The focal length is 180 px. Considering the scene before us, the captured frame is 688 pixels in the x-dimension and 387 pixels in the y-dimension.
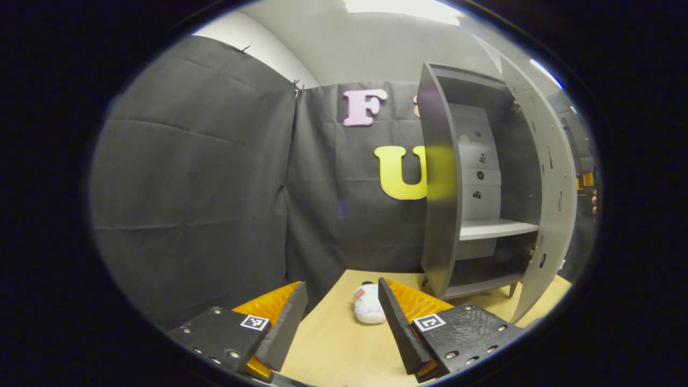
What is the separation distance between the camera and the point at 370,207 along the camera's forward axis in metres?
0.94

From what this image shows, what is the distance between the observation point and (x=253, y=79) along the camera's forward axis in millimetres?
714

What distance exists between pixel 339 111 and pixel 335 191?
62.4cm

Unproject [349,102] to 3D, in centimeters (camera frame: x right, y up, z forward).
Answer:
(5.1, 73.6, 103.2)

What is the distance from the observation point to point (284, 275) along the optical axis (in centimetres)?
91.9

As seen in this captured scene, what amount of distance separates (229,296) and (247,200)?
1.820 ft

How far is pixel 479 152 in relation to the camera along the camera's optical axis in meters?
0.61

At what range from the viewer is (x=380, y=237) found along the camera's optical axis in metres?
0.91

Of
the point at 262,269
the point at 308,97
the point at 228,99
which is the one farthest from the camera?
the point at 308,97

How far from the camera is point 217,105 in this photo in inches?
21.10

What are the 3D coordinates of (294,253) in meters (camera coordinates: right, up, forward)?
(-0.307, -0.418, 1.010)

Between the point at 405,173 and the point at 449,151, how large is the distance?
1.656 ft

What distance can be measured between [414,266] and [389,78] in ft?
9.54

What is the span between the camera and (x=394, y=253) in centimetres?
88.3

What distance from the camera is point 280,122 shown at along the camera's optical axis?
99.2cm

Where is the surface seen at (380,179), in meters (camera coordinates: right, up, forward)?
(0.210, 0.103, 0.928)

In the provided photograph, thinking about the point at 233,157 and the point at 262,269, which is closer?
the point at 233,157

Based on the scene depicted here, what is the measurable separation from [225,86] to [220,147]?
394 mm

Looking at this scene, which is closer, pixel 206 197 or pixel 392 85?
pixel 206 197

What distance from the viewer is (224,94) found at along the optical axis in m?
0.56

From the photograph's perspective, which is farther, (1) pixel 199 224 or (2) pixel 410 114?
(2) pixel 410 114

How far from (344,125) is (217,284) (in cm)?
122.3

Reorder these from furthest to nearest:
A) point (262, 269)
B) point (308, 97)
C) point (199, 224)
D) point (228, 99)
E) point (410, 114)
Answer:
point (308, 97) > point (410, 114) > point (262, 269) > point (228, 99) > point (199, 224)
